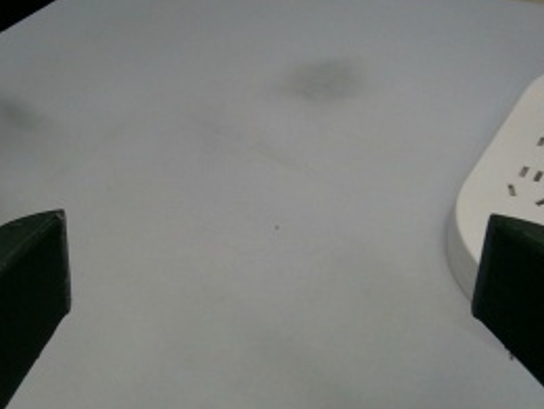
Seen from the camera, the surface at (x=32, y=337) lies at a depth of seven centimetres.
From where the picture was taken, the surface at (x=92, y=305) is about twenty-six centimetres away.
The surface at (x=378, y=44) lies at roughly thirty-seven centimetres from the camera.
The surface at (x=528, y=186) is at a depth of twenty-three centimetres.
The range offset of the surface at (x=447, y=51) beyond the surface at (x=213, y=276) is ten centimetres.
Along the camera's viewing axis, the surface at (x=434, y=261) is twenty-four centimetres out.
